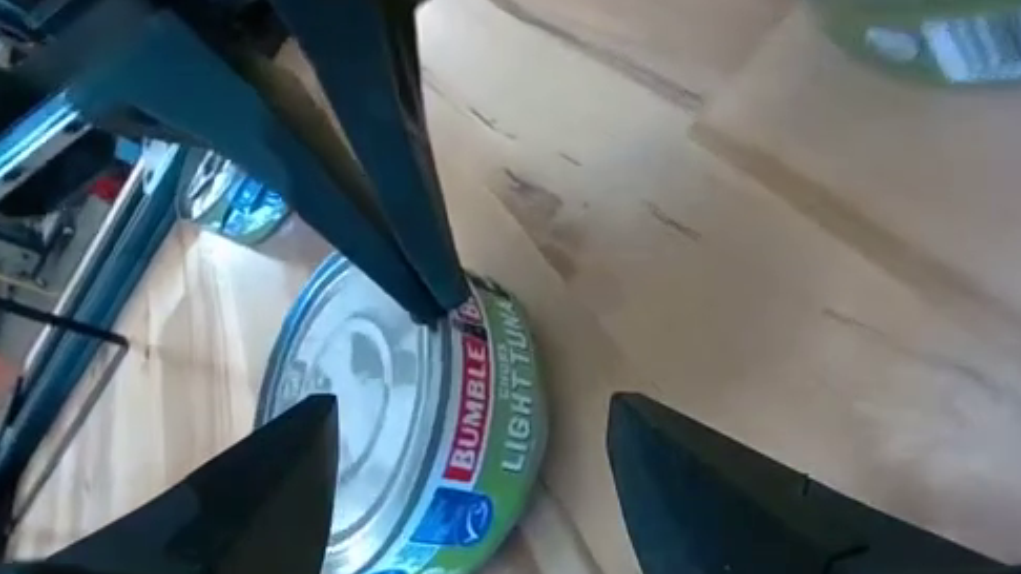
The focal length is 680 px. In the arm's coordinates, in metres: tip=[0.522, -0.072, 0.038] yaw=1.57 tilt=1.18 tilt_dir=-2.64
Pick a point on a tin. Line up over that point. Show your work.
Tin: at (438, 387)
Where the gripper would land: (650, 489)
Offset right in the picture: about -0.021 m
Offset up in the picture: about 0.018 m
Picture right, in the arm's axes = (cos(yaw), sin(yaw)) = (cos(1.57), sin(1.57)) = (0.001, 1.000)
Picture up, in the arm's axes = (-sin(yaw), cos(yaw)) = (-1.000, 0.001)
Move = offset right * picture right + offset up * picture up = -0.021 * (0.001, 1.000) + 0.018 * (-1.000, 0.001) = (-0.018, -0.021) m
New position = tip + move = (0.522, -0.072) + (-0.018, -0.021) = (0.504, -0.093) m
Length of the move = sqrt((-0.018)^2 + (-0.021)^2) = 0.028 m
Lined up before moving (within 0.02 m)? 0.028 >= 0.02, so no
